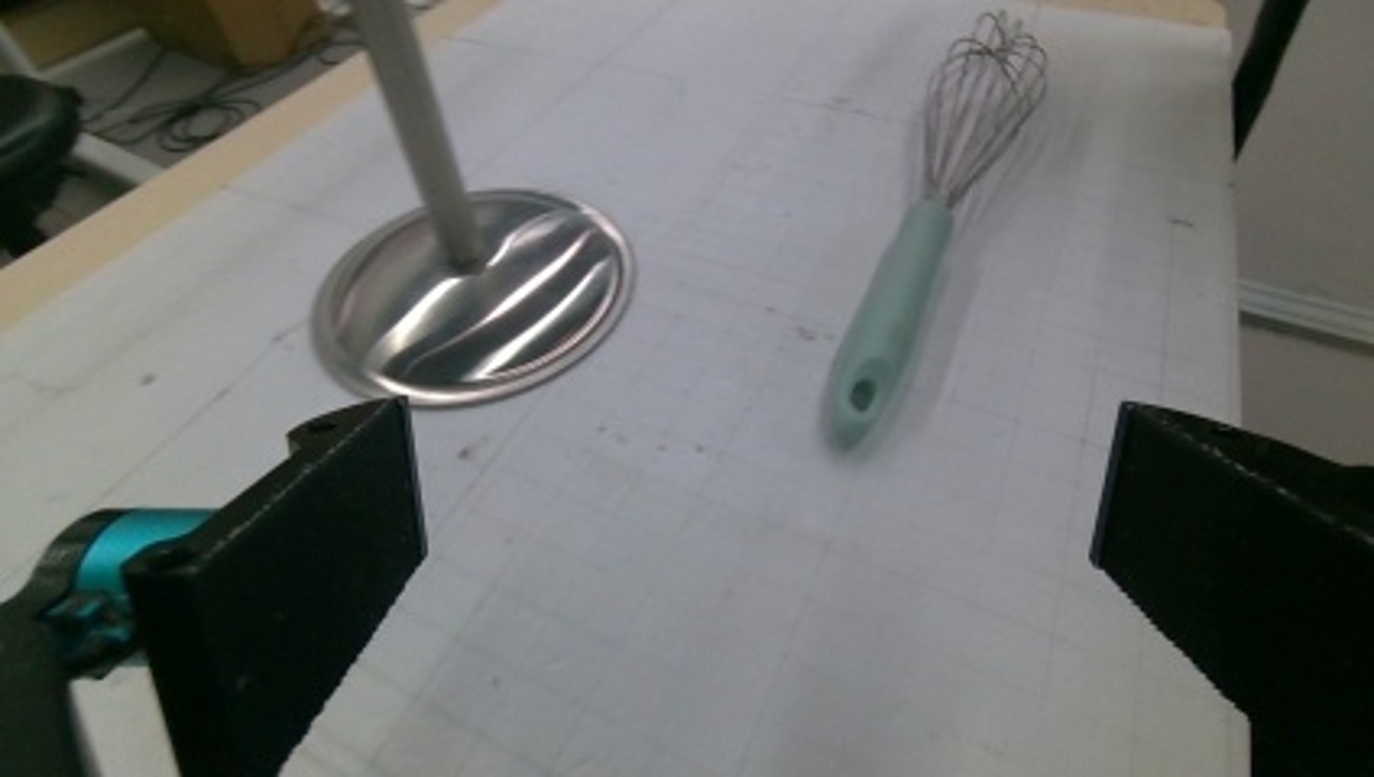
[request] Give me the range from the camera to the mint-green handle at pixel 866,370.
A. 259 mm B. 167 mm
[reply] A
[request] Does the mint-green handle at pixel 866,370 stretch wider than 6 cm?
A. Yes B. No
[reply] B
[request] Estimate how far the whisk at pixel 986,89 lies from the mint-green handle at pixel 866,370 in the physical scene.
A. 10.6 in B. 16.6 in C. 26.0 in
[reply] A
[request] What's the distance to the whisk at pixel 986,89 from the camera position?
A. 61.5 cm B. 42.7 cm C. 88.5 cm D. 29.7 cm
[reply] B
